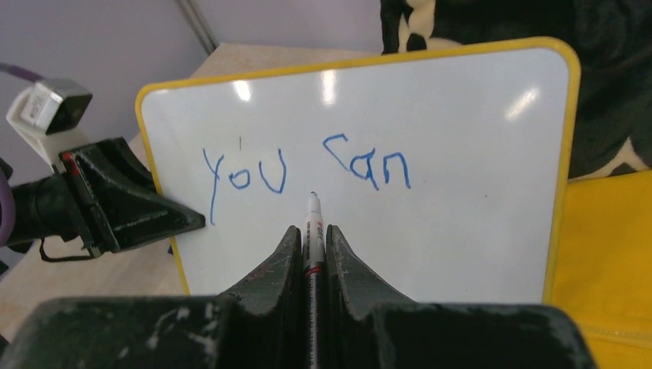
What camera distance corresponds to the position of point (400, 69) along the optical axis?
0.756 feet

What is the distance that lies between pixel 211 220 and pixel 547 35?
1.085 ft

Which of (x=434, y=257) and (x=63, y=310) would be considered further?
(x=434, y=257)

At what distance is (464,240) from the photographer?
259 mm

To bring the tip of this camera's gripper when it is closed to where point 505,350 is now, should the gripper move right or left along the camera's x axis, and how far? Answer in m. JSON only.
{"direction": "right", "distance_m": 0.021}

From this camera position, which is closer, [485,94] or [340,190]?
[485,94]

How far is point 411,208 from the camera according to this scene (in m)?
0.262

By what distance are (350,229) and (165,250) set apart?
33.9 centimetres

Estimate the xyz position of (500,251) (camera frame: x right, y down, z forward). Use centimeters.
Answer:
(13.3, 5.0, 25.4)

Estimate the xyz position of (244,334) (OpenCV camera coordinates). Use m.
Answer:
(-0.008, 0.015, 0.033)

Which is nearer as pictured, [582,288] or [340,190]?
[340,190]

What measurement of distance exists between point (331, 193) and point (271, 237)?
78mm

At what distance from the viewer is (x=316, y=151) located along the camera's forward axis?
268 mm

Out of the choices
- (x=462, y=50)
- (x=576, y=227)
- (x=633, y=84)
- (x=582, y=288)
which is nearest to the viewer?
(x=462, y=50)

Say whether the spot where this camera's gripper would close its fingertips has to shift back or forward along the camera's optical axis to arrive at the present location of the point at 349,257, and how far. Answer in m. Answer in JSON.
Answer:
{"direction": "back", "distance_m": 0.049}

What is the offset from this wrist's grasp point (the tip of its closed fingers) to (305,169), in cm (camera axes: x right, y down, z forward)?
(-1.3, -3.5, 12.8)

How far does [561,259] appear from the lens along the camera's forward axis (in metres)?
0.319

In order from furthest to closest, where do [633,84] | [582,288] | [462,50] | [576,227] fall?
[576,227]
[582,288]
[633,84]
[462,50]

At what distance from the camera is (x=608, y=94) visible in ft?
0.911

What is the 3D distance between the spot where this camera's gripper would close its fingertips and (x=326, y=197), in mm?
132

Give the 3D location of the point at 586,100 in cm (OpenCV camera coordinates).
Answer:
(22.6, -7.5, 28.5)

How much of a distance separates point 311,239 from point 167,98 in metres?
0.239

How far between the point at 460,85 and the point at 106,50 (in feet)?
2.326

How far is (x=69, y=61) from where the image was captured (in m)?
0.603

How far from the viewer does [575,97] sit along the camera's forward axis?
0.674ft

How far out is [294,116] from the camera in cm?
26.4

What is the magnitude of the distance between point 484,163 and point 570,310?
0.574 ft
